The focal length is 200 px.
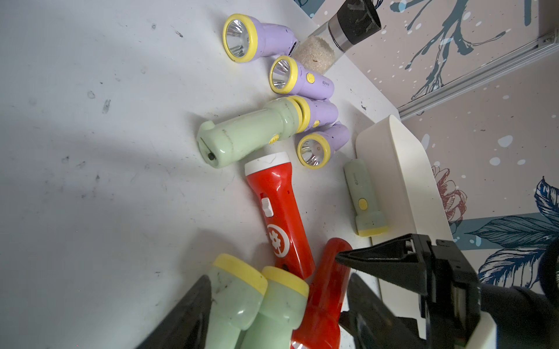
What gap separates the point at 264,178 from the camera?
183 mm

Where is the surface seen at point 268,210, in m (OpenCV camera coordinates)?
(-0.010, 0.036, 0.189)

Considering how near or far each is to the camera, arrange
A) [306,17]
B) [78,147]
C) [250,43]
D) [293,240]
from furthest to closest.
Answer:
[306,17], [250,43], [293,240], [78,147]

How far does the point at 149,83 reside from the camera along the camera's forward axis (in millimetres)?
171

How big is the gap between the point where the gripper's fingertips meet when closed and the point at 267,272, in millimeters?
81

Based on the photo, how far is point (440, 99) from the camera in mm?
736

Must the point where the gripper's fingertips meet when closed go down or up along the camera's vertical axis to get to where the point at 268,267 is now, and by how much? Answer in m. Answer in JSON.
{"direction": "down", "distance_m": 0.030}

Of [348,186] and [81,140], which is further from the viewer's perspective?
[348,186]

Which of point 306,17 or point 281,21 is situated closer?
point 281,21

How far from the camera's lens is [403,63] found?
2.076ft

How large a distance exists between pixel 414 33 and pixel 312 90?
0.480m

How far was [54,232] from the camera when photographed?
11.3 centimetres

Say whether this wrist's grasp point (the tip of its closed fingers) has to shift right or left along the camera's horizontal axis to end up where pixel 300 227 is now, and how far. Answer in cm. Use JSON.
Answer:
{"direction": "right", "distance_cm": 2.2}

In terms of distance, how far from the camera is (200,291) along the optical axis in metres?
0.082

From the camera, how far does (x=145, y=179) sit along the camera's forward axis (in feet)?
0.492

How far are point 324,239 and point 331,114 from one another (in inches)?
7.12

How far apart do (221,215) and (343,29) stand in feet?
0.930

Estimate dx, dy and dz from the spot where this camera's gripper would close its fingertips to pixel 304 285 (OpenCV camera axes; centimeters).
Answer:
(2.2, 4.1, 7.1)

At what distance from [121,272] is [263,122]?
15.6 centimetres

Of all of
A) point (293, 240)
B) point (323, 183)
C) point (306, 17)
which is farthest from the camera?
point (306, 17)

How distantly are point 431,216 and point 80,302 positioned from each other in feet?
2.001

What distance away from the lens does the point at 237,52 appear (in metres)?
0.236

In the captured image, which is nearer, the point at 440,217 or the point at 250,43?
the point at 250,43

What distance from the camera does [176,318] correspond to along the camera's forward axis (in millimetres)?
68

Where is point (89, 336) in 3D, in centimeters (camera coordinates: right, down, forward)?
(-10.7, 8.9, 11.1)

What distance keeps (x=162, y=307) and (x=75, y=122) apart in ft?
0.435

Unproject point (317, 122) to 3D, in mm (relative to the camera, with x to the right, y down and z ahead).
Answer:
(57, -65, 284)
